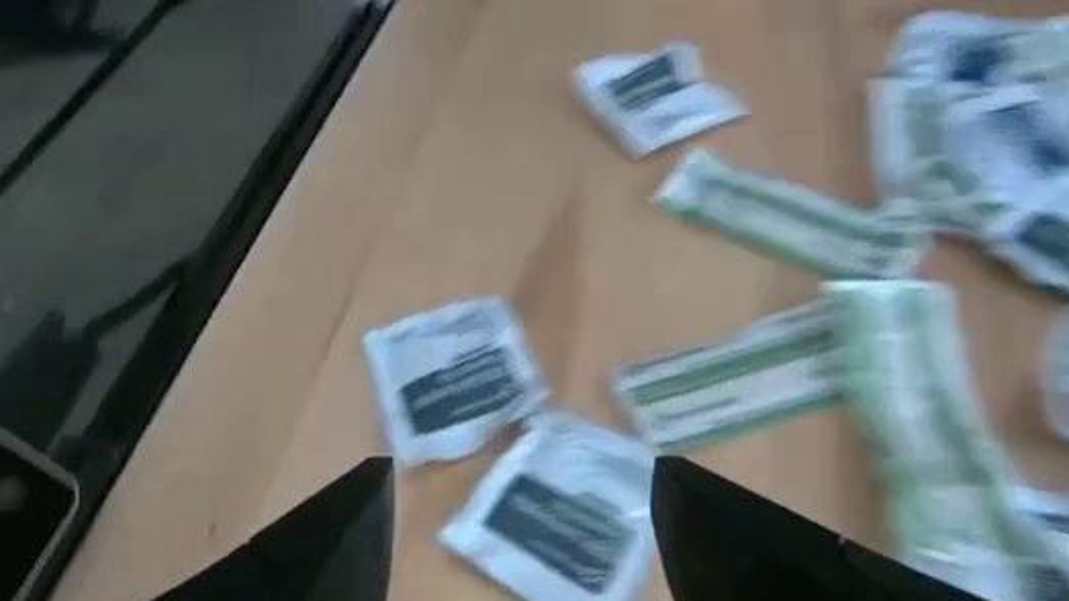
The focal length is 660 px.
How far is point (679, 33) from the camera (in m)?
0.31
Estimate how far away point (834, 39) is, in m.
0.29
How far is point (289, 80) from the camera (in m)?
0.34
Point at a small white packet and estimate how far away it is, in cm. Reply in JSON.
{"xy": [550, 528], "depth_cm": 18.3}
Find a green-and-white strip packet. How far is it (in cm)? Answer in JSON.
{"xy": [847, 242], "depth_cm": 22.5}
